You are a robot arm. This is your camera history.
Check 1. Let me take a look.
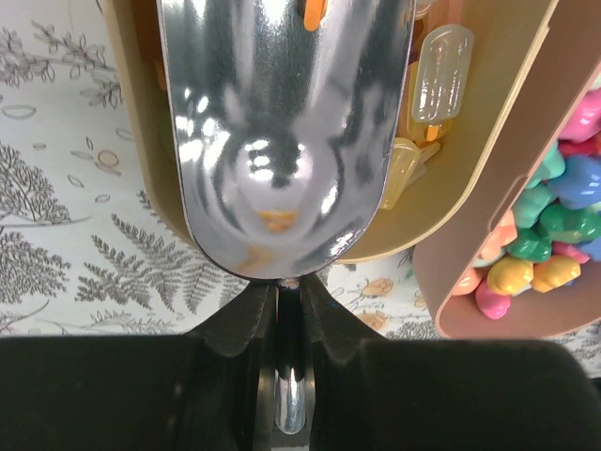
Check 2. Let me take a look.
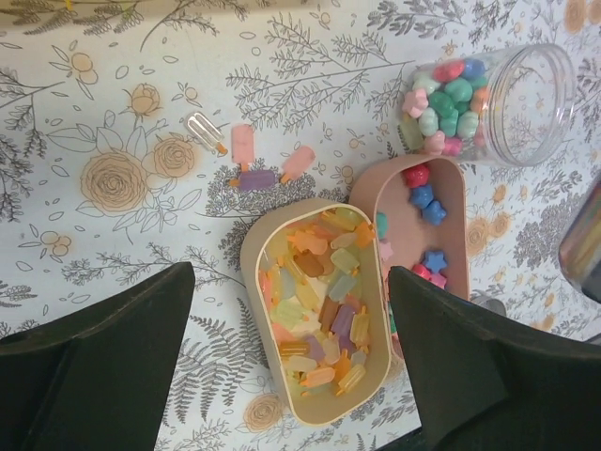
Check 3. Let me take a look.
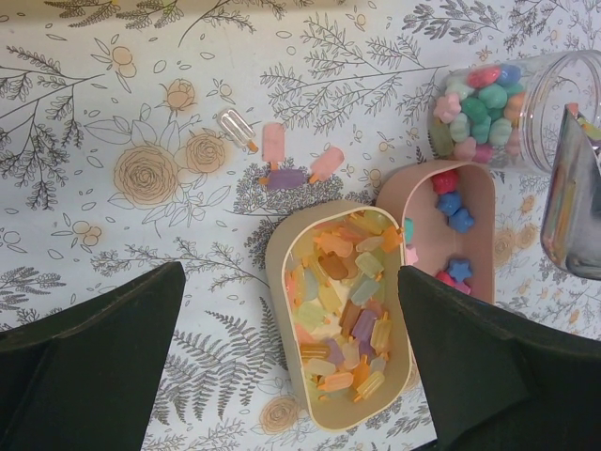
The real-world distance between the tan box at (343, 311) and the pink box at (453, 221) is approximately 132 mm.
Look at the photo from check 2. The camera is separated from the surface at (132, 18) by 219 mm.
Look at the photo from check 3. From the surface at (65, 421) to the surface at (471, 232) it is 344 mm.
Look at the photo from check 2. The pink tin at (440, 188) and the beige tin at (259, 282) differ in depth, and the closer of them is the beige tin.
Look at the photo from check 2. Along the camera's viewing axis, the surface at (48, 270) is 230 mm out.
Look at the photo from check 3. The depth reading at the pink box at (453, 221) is 339 mm.
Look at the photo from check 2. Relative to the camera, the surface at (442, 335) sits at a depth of 96 mm.
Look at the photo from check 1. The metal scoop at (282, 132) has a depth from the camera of 90 mm.
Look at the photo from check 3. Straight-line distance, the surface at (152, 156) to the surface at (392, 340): 251 mm.
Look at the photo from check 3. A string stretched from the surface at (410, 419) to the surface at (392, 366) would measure 125 mm.
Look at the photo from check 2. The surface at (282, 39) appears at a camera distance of 262 mm.
